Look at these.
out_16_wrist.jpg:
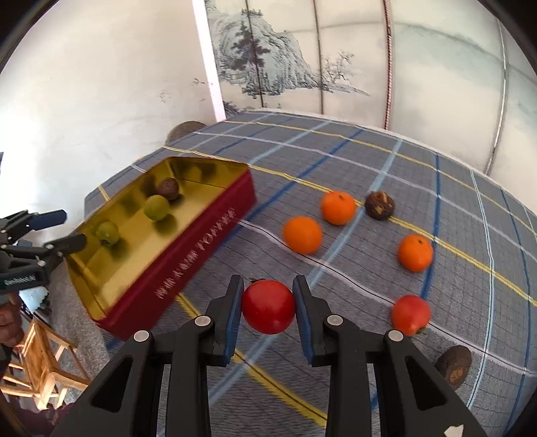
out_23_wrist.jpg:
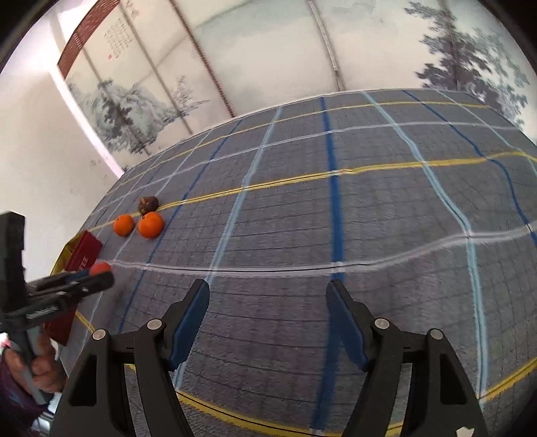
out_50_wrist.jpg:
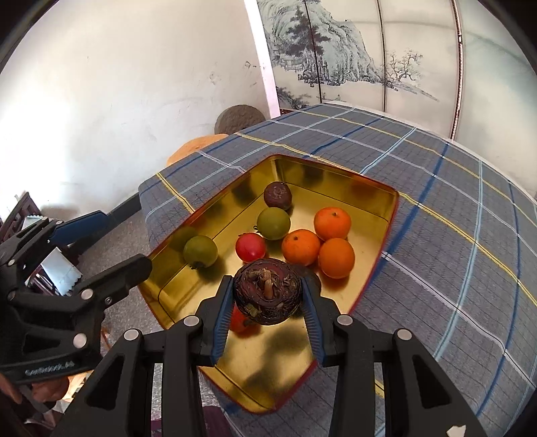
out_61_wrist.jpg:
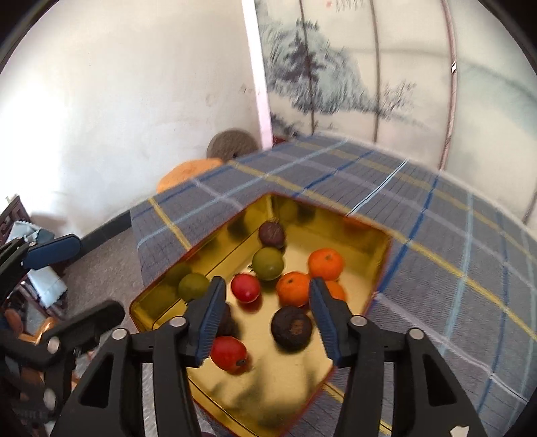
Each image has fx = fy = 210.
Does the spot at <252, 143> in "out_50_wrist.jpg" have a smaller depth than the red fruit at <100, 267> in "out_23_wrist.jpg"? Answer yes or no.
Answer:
No
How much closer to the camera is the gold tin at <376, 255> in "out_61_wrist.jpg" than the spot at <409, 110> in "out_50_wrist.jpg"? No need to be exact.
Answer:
0.50 meters
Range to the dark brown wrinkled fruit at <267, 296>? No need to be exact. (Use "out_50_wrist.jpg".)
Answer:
Approx. 0.10 meters
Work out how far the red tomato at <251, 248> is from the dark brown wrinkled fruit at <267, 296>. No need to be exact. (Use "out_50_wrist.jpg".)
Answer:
Approx. 0.10 meters
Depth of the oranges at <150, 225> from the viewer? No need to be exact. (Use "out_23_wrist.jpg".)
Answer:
Approx. 0.24 meters
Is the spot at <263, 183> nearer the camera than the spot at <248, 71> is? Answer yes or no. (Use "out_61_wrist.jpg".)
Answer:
Yes
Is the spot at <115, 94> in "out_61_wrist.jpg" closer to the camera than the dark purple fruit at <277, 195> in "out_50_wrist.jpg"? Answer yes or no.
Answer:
No
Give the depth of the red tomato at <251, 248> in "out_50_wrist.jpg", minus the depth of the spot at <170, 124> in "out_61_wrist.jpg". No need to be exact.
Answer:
-1.07 meters
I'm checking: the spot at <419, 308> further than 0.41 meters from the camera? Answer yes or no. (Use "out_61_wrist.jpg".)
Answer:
No
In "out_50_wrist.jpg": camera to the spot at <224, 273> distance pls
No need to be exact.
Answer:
Approx. 0.21 meters
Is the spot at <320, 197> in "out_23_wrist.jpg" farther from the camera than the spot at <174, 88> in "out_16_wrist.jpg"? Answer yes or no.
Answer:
No
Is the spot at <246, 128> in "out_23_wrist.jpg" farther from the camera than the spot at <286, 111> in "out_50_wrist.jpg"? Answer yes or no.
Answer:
No
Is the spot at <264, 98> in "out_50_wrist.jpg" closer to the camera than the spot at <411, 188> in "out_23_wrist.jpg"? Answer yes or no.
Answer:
No
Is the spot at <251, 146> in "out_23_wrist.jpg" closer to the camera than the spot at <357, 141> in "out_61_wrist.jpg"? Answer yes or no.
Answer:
Yes
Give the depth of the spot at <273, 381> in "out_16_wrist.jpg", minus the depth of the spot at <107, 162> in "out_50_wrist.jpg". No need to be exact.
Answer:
-1.01 meters
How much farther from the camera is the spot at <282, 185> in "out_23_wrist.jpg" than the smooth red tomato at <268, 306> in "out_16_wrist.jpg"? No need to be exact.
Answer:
0.12 meters
